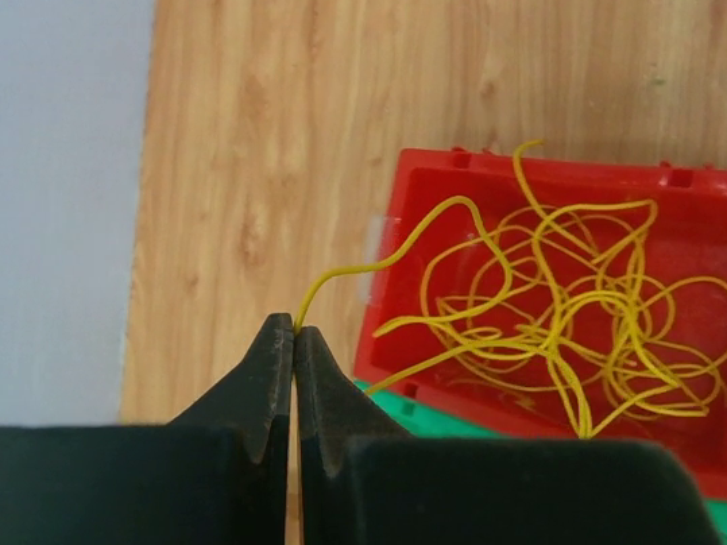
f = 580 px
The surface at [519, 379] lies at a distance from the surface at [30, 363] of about 15in.
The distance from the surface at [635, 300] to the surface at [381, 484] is 12in.
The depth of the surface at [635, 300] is 12in.
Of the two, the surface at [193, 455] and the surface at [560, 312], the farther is the surface at [560, 312].
